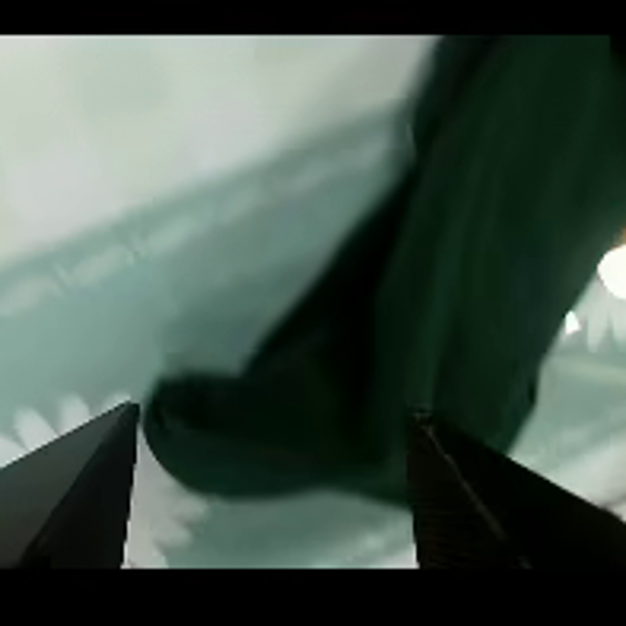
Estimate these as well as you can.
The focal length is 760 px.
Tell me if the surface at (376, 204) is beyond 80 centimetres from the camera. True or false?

false

